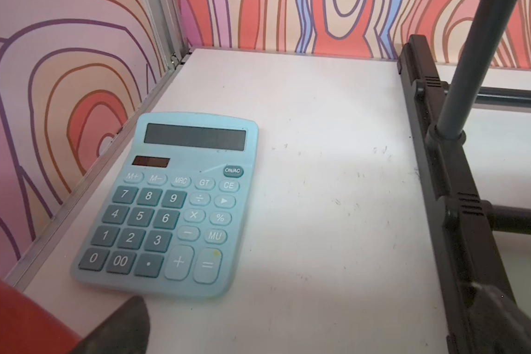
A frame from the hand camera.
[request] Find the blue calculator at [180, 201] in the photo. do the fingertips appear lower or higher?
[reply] lower
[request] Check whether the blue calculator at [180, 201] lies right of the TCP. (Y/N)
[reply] N
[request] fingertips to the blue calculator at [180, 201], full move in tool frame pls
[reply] 98mm left, 71mm down, 144mm forward
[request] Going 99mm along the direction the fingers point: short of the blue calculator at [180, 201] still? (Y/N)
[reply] Y
